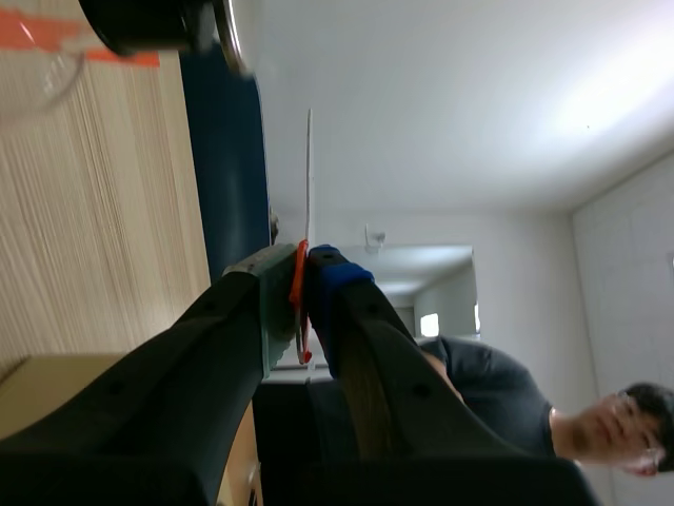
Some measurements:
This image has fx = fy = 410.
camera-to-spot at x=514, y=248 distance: 2.75 meters
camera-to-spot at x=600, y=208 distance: 2.45 meters
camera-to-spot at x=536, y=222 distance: 2.78 meters
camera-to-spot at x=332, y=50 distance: 1.31 meters
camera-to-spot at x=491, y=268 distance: 2.73 meters
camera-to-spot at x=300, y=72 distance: 1.41 meters
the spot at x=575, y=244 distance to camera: 2.72 meters
